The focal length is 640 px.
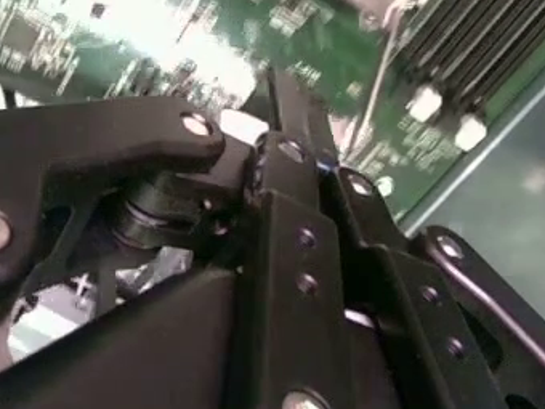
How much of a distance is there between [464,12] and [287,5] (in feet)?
0.20

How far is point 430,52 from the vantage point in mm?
226

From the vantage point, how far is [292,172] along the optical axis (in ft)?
0.38

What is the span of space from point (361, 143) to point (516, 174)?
5.7 centimetres

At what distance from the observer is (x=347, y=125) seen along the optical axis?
244 millimetres

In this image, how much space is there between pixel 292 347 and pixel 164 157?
0.138 ft

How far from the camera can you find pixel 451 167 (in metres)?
0.25

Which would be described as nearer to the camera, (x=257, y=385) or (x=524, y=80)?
(x=257, y=385)

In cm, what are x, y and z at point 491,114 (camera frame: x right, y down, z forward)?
(8.2, -3.4, 23.9)

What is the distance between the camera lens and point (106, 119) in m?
0.10

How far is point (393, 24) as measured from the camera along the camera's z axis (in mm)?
220

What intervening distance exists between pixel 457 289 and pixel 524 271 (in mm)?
94

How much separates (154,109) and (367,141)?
151 millimetres

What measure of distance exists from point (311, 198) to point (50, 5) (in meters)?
0.15

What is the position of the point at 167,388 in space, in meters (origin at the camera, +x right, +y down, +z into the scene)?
(-0.011, 0.019, 0.068)

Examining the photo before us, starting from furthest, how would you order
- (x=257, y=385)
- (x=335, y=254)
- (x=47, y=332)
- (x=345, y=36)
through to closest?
(x=345, y=36) > (x=47, y=332) > (x=335, y=254) > (x=257, y=385)

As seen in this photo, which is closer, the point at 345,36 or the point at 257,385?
the point at 257,385

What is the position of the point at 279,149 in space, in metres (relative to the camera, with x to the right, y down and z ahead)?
(0.001, -0.010, 0.121)

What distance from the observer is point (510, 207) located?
0.712 ft

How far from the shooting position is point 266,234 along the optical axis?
89 millimetres

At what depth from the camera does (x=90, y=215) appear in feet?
0.35

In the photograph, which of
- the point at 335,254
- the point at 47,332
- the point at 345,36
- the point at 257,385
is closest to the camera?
the point at 257,385

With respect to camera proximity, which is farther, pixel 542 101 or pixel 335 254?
pixel 542 101
